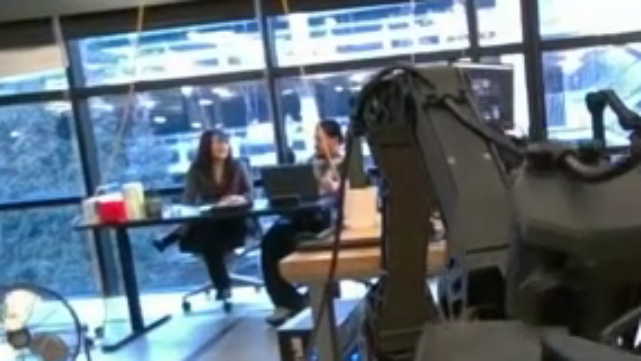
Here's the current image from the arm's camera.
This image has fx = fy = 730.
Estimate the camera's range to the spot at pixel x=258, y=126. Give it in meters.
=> 4.806
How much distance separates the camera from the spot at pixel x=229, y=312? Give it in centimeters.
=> 466.1
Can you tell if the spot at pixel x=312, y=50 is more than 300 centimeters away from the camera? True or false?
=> True.
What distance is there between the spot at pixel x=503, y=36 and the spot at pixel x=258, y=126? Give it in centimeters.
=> 162.6
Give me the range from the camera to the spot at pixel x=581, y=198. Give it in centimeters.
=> 28.5
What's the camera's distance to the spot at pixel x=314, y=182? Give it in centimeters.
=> 427.4
